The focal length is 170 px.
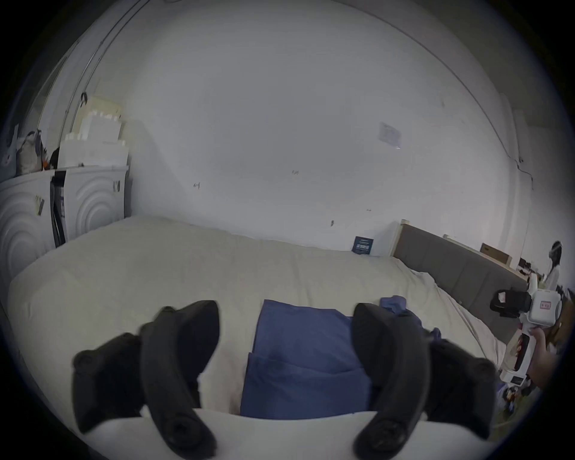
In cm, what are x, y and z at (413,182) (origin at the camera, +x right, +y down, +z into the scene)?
(107.1, -41.2, 115.9)

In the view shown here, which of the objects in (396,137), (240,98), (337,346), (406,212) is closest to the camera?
(337,346)

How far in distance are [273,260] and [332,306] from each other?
35.7 centimetres

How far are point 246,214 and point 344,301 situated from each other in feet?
2.66

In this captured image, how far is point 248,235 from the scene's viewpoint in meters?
1.14

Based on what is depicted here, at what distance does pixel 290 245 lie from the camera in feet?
3.48

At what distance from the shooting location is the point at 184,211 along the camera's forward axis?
3.434 feet

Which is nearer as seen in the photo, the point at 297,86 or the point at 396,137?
the point at 297,86

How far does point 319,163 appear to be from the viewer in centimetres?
105.8

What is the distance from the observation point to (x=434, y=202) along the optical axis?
1237mm

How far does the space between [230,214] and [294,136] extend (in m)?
0.67

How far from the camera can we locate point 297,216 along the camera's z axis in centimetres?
114.0

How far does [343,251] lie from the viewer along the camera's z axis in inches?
46.74

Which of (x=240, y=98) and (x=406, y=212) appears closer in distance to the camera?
(x=240, y=98)

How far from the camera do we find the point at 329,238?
1207 millimetres

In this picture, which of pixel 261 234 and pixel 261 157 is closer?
pixel 261 157

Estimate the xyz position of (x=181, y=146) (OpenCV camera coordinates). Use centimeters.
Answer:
(-73.3, -58.2, 92.8)

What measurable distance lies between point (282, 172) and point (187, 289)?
2.859ft

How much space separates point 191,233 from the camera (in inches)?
33.29

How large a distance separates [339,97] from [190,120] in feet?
3.48

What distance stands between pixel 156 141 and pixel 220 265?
109.1 cm

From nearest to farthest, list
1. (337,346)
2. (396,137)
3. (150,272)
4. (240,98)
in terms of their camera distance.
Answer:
1. (337,346)
2. (150,272)
3. (240,98)
4. (396,137)

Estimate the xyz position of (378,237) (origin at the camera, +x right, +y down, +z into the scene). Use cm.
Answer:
(73.0, 5.7, 125.2)
